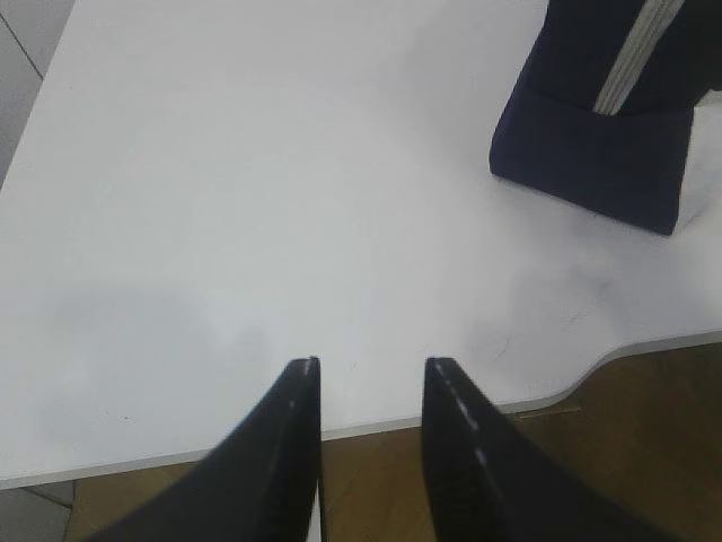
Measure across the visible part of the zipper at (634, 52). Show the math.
Real size ~ 1.7 cm
Endpoints: (622, 46), (647, 60)
Apparent size = sqrt((647 - 622)**2 + (60 - 46)**2) = 29 px
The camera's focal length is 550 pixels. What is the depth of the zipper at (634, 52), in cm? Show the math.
Depth = focal length * real size / apparent size = 550 * 1.7 / 29 = 32.2 cm
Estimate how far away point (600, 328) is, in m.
0.358
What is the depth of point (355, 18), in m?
0.592
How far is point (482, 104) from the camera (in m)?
0.494
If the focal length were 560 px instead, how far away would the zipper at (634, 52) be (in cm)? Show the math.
Depth = focal length * real size / apparent size = 560 * 1.7 / 29 = 32.8 cm
